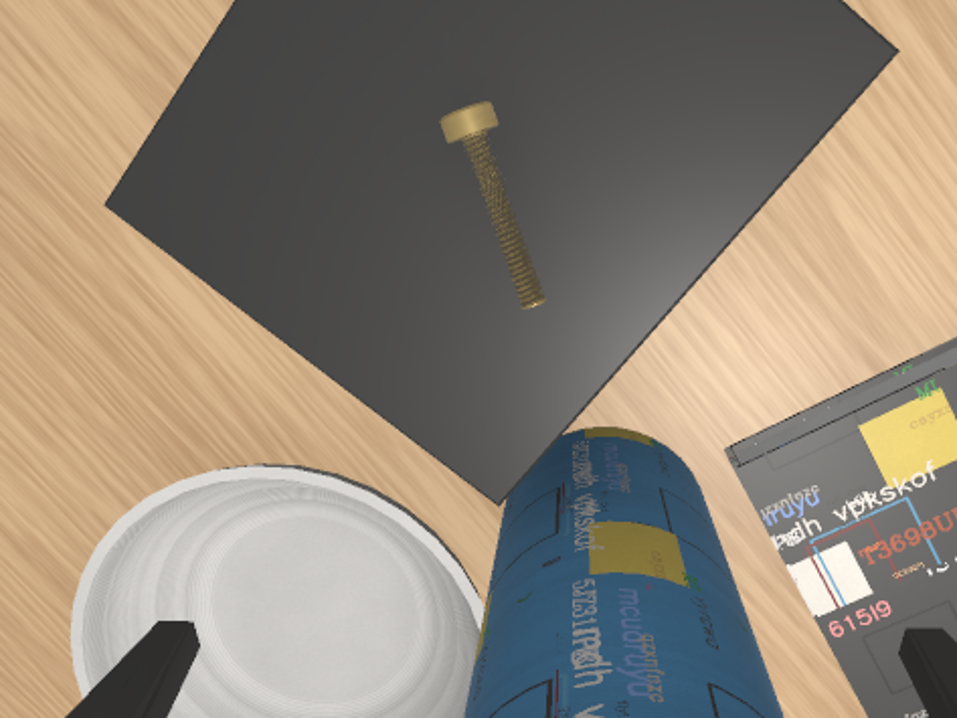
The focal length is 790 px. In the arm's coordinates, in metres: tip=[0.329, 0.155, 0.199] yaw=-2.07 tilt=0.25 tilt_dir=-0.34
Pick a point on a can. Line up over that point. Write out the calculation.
Can: at (614, 595)
Where the gripper would land: (559, 389)
Offset right in the image ≈ 0.010 m
Offset up in the image ≈ -0.008 m
Image right, in the arm's axes = (cos(yaw), sin(yaw)) = (cos(-2.07), sin(-2.07)) = (-0.479, -0.878)
Image up, in the arm's axes = (-sin(yaw), cos(yaw)) = (0.878, -0.479)
Move = offset right × image right + offset up × image up = 0.010 × (-0.479, -0.878) + (-0.008) × (0.878, -0.479) = (-0.012, -0.005) m
Goal = tip + move = (0.329, 0.155) + (-0.012, -0.005) = (0.317, 0.150) m
Distance to move = √((-0.012)² + (-0.005)²) = 0.013 m
Lined up before the move (within 0.02 m)? 0.013 < 0.02, so yes
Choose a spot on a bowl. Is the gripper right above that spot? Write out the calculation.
Bowl: at (284, 597)
Where the gripper would land: (559, 389)
Offset right in the image ≈ -0.076 m
Offset up in the image ≈ -0.061 m
Image right, in the arm's axes = (cos(yaw), sin(yaw)) = (cos(-2.07), sin(-2.07)) = (-0.479, -0.878)
Image up, in the arm's axes = (-sin(yaw), cos(yaw)) = (0.878, -0.479)
Move = offset right × image right + offset up × image up = -0.076 × (-0.479, -0.878) + (-0.061) × (0.878, -0.479) = (-0.017, 0.096) m
Goal = tip + move = (0.329, 0.155) + (-0.017, 0.096) = (0.312, 0.251) m
Distance to move = √((-0.017)² + 0.096²) = 0.097 m
Lined up (within 0.02 m)? 0.097 ≥ 0.02, so no
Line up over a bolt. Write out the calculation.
Bolt: at (490, 185)
Where the gripper would land: (559, 389)
Offset right in the image ≈ -0.012 m
Offset up in the image ≈ 0.055 m
Image right, in the arm's axes = (cos(yaw), sin(yaw)) = (cos(-2.07), sin(-2.07)) = (-0.479, -0.878)
Image up, in the arm's axes = (-sin(yaw), cos(yaw)) = (0.878, -0.479)
Move = offset right × image right + offset up × image up = -0.012 × (-0.479, -0.878) + 0.055 × (0.878, -0.479) = (0.054, -0.016) m
Goal = tip + move = (0.329, 0.155) + (0.054, -0.016) = (0.383, 0.139) m
Distance to move = √(0.054² + (-0.016)²) = 0.056 m
Lined up before the move (within 0.02 m)? 0.056 ≥ 0.02, so no
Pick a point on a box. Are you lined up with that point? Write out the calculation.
Box: at (585, 146)
Where the gripper would land: (559, 389)
Offset right in the image ≈ 0.005 m
Offset up in the image ≈ 0.061 m
Image right, in the arm's axes = (cos(yaw), sin(yaw)) = (cos(-2.07), sin(-2.07)) = (-0.479, -0.878)
Image up, in the arm's axes = (-sin(yaw), cos(yaw)) = (0.878, -0.479)
Move = offset right × image right + offset up × image up = 0.005 × (-0.479, -0.878) + 0.061 × (0.878, -0.479) = (0.051, -0.034) m
Goal = tip + move = (0.329, 0.155) + (0.051, -0.034) = (0.380, 0.121) m
Distance to move = √(0.051² + (-0.034)²) = 0.061 m
Lined up (within 0.02 m)? 0.061 ≥ 0.02, so no
